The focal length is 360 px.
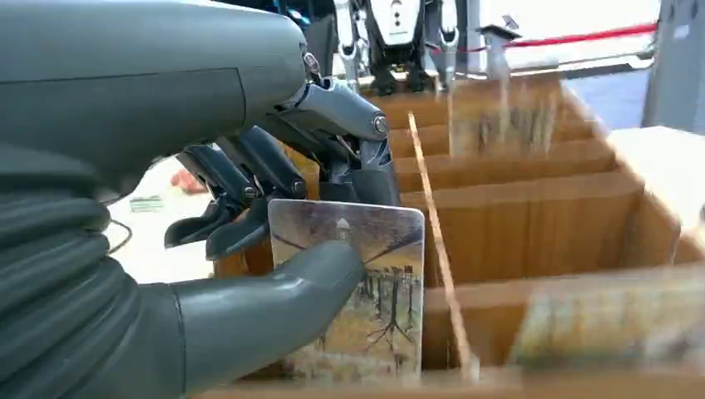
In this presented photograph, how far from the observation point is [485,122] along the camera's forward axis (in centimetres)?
18.0

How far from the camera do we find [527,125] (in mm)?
178

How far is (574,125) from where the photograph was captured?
0.19 m

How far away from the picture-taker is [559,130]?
0.19 metres

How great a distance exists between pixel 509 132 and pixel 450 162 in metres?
0.03

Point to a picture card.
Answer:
(367, 290)

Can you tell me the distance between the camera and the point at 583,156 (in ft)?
0.58

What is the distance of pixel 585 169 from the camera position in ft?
0.58

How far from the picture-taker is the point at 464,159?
0.612 ft

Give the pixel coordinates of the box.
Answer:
(533, 217)

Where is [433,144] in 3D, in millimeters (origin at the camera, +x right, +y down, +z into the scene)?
(43, -33, 205)

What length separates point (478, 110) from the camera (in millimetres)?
178

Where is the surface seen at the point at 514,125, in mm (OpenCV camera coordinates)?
(78, -38, 179)
